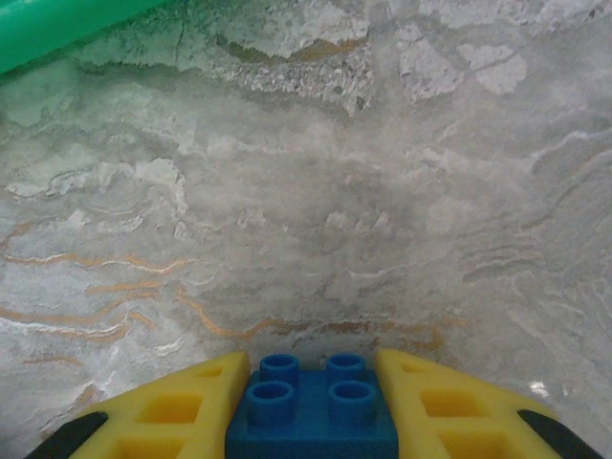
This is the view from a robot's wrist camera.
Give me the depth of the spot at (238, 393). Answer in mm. 81mm.
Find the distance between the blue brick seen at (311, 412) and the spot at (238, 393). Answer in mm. 17mm.
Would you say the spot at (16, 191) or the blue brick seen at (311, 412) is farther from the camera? The spot at (16, 191).
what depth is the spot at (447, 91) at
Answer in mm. 93mm.
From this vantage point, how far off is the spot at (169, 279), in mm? 103mm.
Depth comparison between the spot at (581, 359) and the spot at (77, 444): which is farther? The spot at (581, 359).
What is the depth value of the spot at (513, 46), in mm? 91mm.
